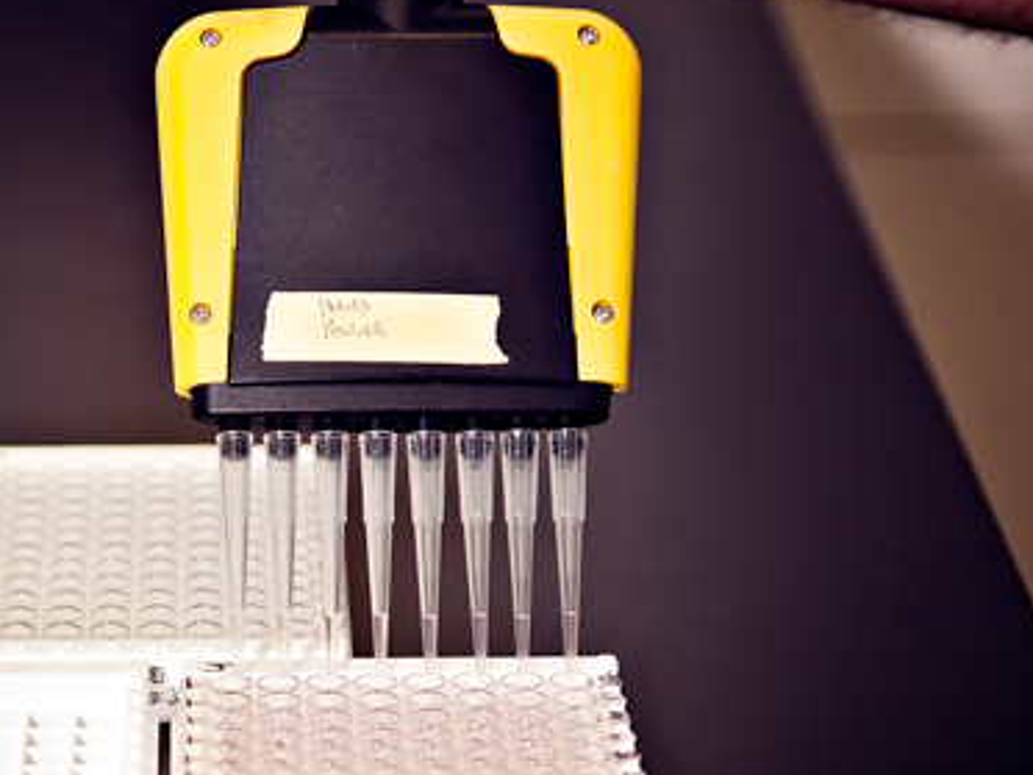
Please estimate the real-world length of the white label tape on pipette at x=384, y=329, taking its longest visible dimension. (in centimetres) A rough figure will do.
4 cm
Could you tell me how long the row of pipette tips at x=420, y=520 is in the real world in centimetres? A rough figure will do.
7 cm
